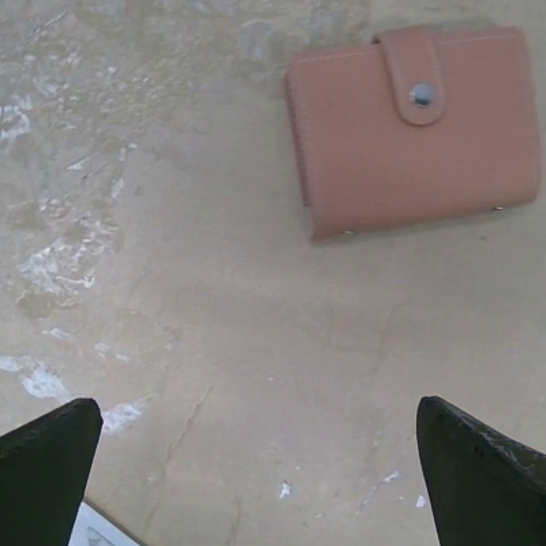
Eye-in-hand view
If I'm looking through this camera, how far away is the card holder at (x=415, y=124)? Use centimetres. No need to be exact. The camera is 22 cm from the card holder at (x=415, y=124).
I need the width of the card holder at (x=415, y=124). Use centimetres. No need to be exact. Probably around 11 cm.
